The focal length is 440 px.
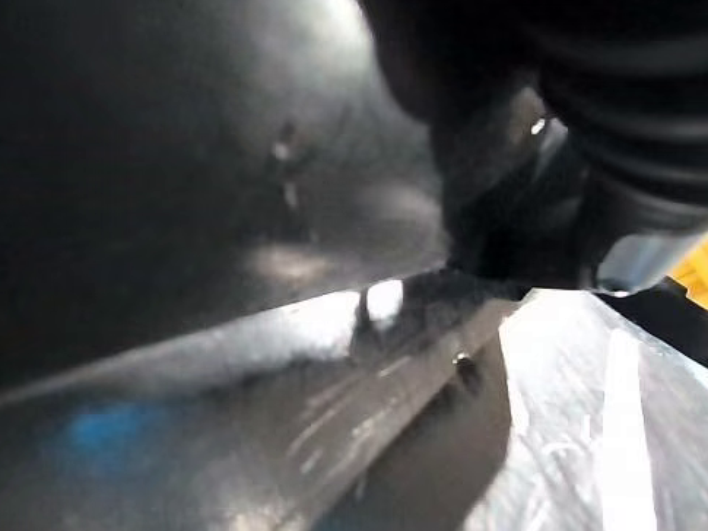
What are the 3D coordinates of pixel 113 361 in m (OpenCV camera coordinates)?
(-0.037, 0.015, 0.065)

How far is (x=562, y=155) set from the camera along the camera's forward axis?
0.302 feet

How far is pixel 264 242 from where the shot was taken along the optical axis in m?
0.058

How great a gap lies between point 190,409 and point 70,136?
46 millimetres

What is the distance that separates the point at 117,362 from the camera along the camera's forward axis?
0.213ft

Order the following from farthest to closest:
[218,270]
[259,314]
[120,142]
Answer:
[259,314], [218,270], [120,142]

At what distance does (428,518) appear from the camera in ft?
0.271

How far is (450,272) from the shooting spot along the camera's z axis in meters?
0.104

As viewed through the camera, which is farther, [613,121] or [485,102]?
[485,102]

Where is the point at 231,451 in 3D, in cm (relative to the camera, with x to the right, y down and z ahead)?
(-2.1, 3.1, 7.0)

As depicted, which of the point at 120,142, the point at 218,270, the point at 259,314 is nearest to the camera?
the point at 120,142

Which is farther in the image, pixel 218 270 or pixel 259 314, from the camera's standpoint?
pixel 259 314

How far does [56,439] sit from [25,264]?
0.089ft

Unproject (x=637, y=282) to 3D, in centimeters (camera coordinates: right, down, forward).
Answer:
(5.7, 0.4, 9.0)

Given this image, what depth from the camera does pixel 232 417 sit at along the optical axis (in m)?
0.072

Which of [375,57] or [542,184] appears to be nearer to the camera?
[375,57]

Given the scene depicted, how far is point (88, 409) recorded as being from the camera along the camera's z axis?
0.190ft

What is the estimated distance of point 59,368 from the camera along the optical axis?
0.189 feet

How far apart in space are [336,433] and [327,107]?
57 mm

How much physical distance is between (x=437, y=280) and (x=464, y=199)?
0.067 ft

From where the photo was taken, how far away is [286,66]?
47mm

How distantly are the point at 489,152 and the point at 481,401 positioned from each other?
59mm

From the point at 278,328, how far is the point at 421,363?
3.6cm
